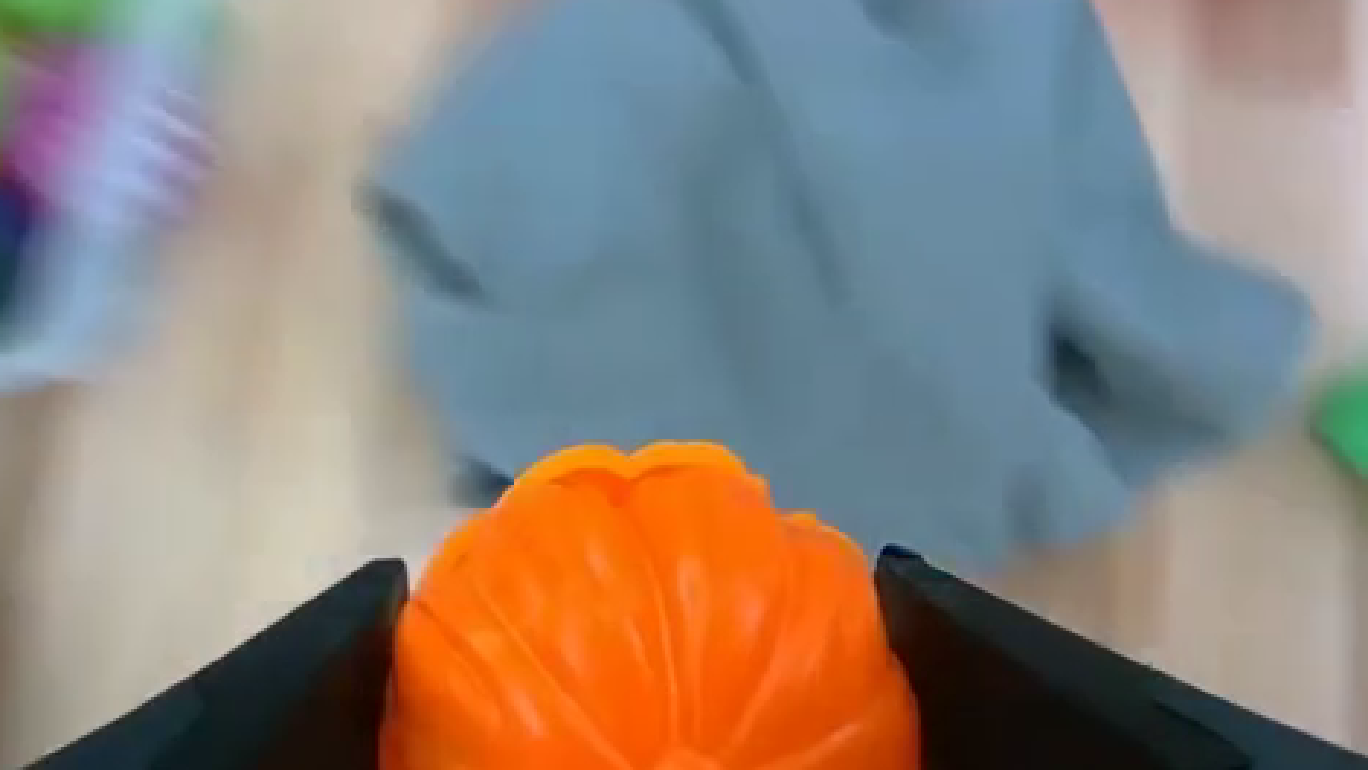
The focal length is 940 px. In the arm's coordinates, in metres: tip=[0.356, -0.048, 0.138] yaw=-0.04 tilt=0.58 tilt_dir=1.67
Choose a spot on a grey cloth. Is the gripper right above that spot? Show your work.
Grey cloth: pixel (829, 225)
Spot straight below the gripper: (633, 600)
Offset right in the picture ≈ 0.044 m
Offset up in the picture ≈ 0.085 m
Picture right, in the arm's axes = (cos(yaw), sin(yaw)) = (cos(-0.04), sin(-0.04)) = (0.999, -0.040)
Picture up, in the arm's axes = (-sin(yaw), cos(yaw)) = (0.040, 0.999)
Move = offset right × picture right + offset up × picture up = 0.044 × (0.999, -0.040) + 0.085 × (0.040, 0.999) = (0.047, 0.083) m
Target = tip + move = (0.356, -0.048) + (0.047, 0.083) = (0.403, 0.035) m
Distance to move = √(0.047² + 0.083²) = 0.095 m
Lined up (within 0.02 m)? 0.095 ≥ 0.02, so no
